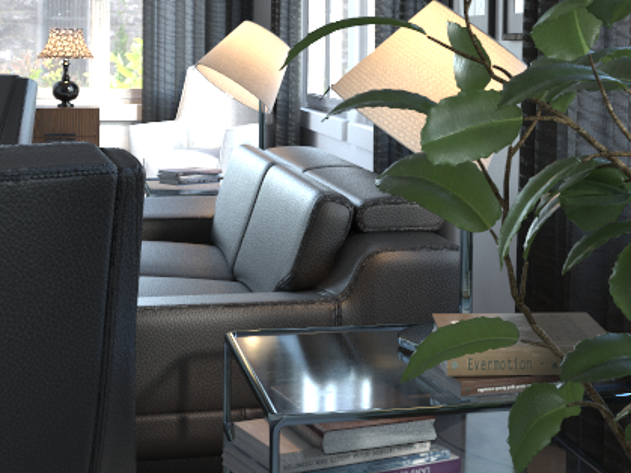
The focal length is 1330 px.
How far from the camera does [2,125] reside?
4.91 m

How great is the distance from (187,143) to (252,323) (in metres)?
4.55

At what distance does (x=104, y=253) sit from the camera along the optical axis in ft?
5.54

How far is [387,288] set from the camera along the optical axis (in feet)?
8.87

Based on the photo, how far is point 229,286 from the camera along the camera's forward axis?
336 centimetres

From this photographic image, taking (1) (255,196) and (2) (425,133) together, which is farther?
(1) (255,196)

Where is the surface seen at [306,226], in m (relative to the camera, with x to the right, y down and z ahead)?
(-0.02, -0.02, 2.89)

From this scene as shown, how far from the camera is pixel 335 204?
2.88 metres

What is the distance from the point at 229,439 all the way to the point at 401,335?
1.16ft

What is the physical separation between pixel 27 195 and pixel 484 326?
0.55m

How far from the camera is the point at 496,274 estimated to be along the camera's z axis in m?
3.83

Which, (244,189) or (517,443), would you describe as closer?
(517,443)

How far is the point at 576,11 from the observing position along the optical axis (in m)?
1.26

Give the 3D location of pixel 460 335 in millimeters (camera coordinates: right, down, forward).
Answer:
(168, 113, 1562)

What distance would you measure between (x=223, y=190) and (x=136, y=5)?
333 centimetres

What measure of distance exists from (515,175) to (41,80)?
4158 mm

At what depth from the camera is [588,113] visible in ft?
8.90

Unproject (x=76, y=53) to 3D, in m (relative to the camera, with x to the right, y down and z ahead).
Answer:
(-1.19, -0.92, 6.74)

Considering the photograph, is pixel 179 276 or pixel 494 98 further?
pixel 179 276

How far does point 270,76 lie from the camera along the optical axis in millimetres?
4744

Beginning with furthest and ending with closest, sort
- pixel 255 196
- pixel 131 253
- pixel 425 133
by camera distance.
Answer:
pixel 255 196
pixel 131 253
pixel 425 133

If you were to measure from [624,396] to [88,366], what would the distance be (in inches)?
32.3

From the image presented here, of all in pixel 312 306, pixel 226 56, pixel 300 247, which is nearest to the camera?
pixel 312 306
